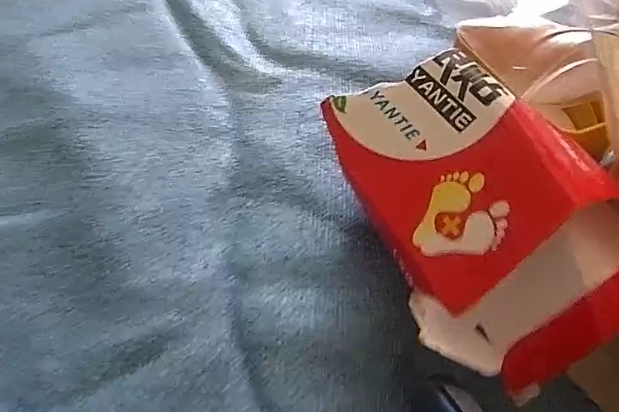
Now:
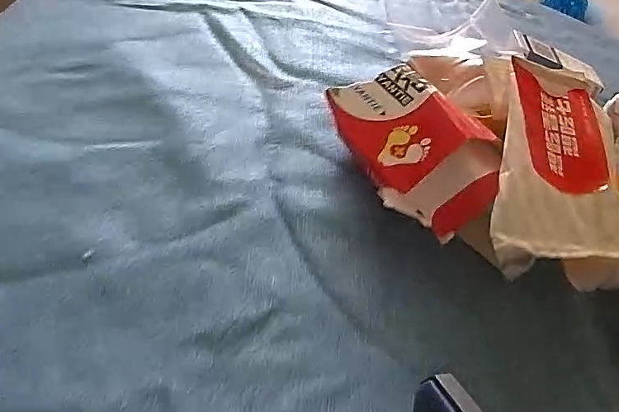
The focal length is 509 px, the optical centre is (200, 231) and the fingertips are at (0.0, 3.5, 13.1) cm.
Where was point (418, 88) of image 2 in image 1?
[484, 97]
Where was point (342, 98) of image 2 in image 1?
[351, 116]
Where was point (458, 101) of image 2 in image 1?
[540, 107]
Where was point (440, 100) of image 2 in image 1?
[524, 123]
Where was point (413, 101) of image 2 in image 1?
[474, 123]
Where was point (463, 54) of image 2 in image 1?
[541, 23]
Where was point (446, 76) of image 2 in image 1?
[520, 62]
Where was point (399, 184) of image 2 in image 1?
[450, 296]
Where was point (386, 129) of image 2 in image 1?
[428, 179]
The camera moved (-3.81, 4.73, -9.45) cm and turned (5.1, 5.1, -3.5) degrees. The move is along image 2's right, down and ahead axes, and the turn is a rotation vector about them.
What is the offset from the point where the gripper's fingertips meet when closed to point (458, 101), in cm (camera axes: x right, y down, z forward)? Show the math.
Match in image 1: (540, 107)
Lens distortion: large, but it mostly cancels out here
With the camera's turn undone = (540, 107) rotated by (-5.1, -5.1, 3.5) degrees = (479, 177)
Shift in y = 177 - 101 = 76 px
Pixels from centre = 177 - 231 = -54 px
Depth = (focal length × move down - pixels from centre × move ahead) / shift = (509 × 4.73 - (-54) × (-9.45)) / 76 = (2407.57 - 510.3) / 76 = 1897.27 / 76 = 25.0 cm
Right of the camera ≈ 14.3 cm
Down from the camera ≈ -7.2 cm
From the fingertips = (right, down, depth) - fingertips = (14.3, -7.2, 25.0) - (0.0, 3.5, 13.1) = (14.3, -10.7, 11.9) cm
Between the fingers? no
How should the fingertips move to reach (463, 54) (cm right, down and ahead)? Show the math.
Match in image 1: (541, 23)
Lens distortion: large, but it mostly cancels out here
With the camera's turn undone = (541, 23) rotated by (-5.1, -5.1, 3.5) degrees = (480, 101)
Shift in y = 101 - 54 = 47 px
Pixels from centre = 101 - 231 = -130 px
Depth = (focal length × move down - pixels from centre × move ahead) / shift = (509 × 4.73 - (-130) × (-9.45)) / 47 = (2407.57 - 1228.5) / 47 = 1179.07 / 47 = 25.1 cm
Right of the camera ≈ 15.1 cm
Down from the camera ≈ -10.1 cm
From the fingertips = (right, down, depth) - fingertips = (15.1, -10.1, 25.1) - (0.0, 3.5, 13.1) = (15.1, -13.6, 12.0) cm
Between the fingers? no
